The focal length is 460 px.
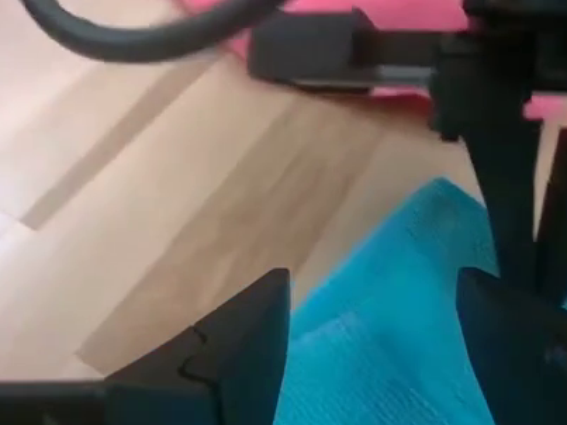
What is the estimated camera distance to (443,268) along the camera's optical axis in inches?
6.66

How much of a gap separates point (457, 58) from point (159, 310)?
12.5 cm

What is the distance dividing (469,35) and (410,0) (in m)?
0.136

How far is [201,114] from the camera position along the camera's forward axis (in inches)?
8.26

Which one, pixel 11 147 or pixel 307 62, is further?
pixel 11 147

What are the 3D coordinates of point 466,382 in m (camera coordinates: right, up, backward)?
(0.061, -0.057, -0.147)

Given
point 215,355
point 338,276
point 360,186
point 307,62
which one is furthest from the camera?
point 360,186

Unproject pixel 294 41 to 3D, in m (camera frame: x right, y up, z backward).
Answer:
(0.003, 0.047, -0.126)

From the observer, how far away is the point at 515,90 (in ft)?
0.377

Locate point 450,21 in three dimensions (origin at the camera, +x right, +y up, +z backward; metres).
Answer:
(0.088, 0.100, -0.230)

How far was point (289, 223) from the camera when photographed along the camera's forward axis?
182mm

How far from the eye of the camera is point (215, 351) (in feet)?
0.219

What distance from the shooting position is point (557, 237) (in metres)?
0.126

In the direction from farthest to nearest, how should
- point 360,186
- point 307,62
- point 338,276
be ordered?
point 360,186 → point 338,276 → point 307,62

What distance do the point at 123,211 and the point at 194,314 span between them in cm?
5.1

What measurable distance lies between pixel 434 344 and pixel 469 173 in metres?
0.081

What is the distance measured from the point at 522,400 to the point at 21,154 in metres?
0.198

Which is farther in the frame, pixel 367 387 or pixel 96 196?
pixel 96 196

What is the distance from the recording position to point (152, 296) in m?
0.166

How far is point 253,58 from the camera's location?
13.1cm

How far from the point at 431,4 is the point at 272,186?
0.139m

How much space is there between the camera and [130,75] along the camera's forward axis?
0.221 meters
